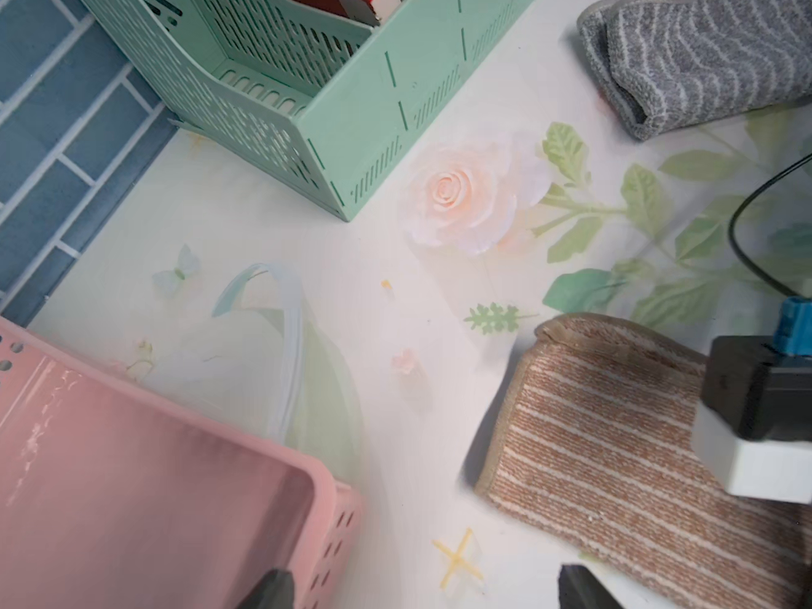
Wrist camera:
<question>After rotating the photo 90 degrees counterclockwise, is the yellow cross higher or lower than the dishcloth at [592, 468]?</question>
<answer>lower</answer>
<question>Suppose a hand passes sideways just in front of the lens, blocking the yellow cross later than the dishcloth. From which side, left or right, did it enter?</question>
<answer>right</answer>
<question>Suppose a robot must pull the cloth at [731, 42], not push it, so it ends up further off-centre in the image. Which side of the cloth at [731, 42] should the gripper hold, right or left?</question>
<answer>right</answer>
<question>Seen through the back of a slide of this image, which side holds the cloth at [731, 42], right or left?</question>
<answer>left</answer>
